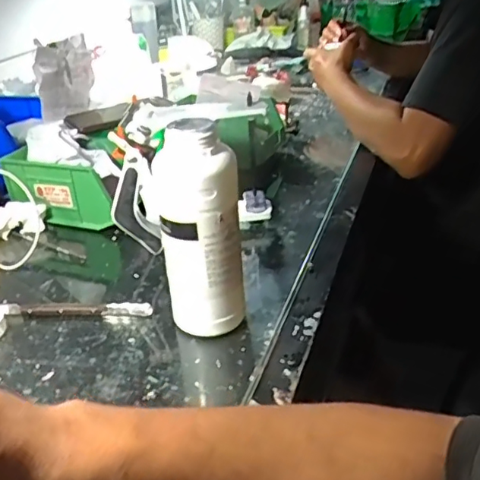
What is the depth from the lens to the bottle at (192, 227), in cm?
46.5
